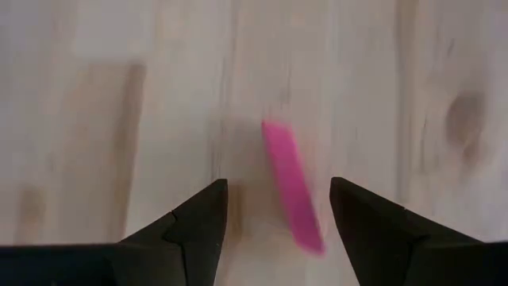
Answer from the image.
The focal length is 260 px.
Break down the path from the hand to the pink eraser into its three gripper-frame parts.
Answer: Left: 0.0 inches, then up: 0.5 inches, then forward: 0.8 inches.
